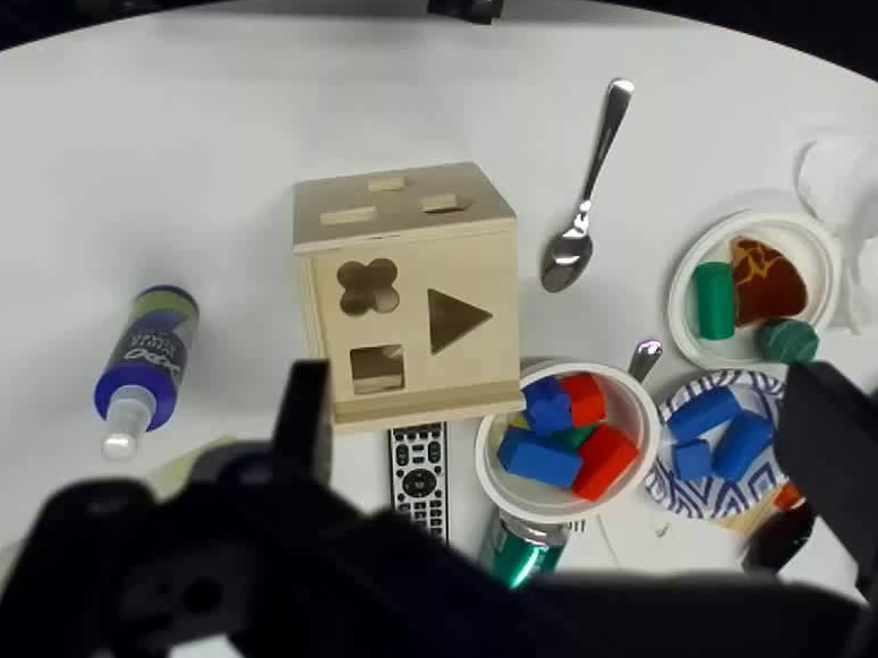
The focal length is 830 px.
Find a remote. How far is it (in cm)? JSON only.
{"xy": [428, 500], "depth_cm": 74.3}
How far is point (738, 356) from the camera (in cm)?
72.8
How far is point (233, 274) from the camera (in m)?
0.65
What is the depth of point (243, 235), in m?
0.64
